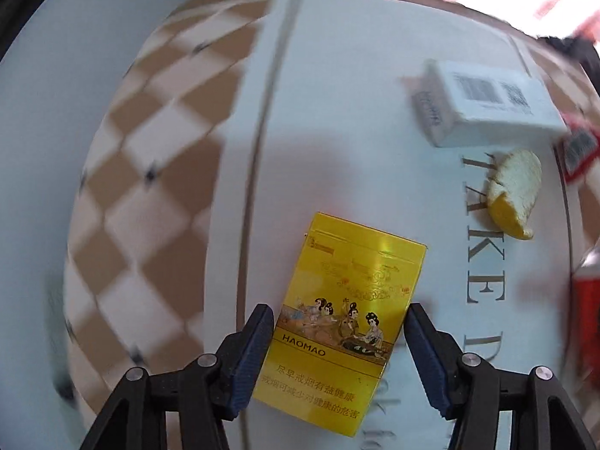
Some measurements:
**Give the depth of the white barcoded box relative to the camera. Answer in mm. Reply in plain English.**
The white barcoded box sits about 113 mm away.

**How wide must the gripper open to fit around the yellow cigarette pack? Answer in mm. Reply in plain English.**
I'd say 50 mm.

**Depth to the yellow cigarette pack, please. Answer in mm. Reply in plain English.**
It's 109 mm away.

